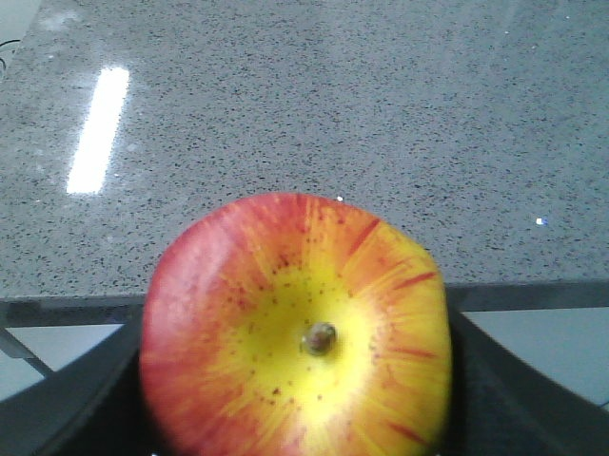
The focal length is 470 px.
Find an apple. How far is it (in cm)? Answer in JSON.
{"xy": [297, 337], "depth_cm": 9.1}
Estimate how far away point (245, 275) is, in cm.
9.1
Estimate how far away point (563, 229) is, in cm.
33.2
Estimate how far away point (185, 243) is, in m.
0.095
